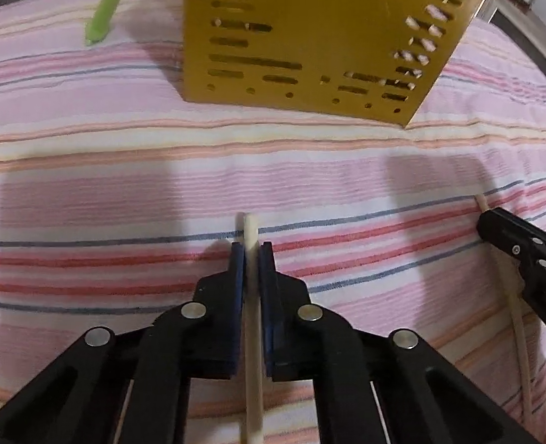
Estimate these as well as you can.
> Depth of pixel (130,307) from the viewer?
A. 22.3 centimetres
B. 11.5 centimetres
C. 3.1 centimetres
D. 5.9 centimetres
B
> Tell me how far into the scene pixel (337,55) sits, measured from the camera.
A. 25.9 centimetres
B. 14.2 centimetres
B
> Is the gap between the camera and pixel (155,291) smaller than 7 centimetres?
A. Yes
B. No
B
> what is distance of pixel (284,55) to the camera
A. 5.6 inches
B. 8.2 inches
A
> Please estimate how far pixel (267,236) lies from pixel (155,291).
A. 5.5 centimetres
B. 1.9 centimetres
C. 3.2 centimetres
A
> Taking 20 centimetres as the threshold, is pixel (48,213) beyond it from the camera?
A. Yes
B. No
B
